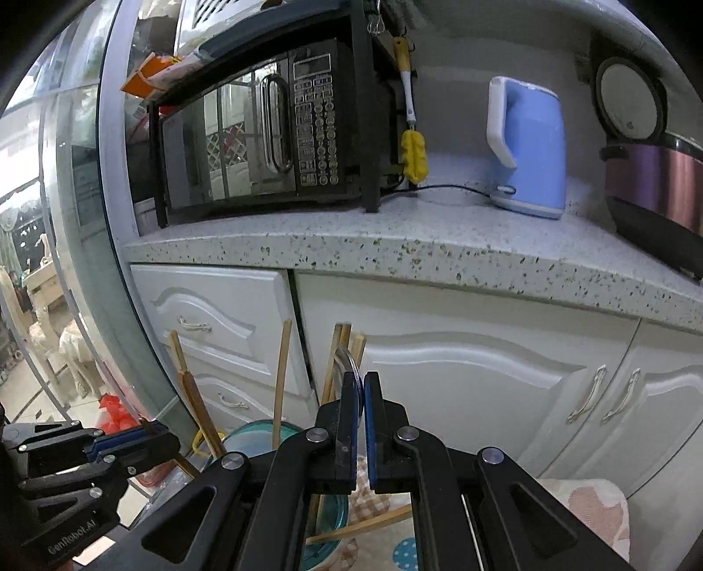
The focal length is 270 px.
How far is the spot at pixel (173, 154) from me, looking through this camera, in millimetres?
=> 398 millimetres.
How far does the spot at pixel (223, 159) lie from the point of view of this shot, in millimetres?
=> 366 millimetres.
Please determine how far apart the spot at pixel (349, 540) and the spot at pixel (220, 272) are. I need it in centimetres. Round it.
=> 37 centimetres.
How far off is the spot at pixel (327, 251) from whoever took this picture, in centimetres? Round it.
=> 27 centimetres.
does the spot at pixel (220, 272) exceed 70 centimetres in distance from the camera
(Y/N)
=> N.
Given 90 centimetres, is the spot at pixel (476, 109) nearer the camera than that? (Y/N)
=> Y.
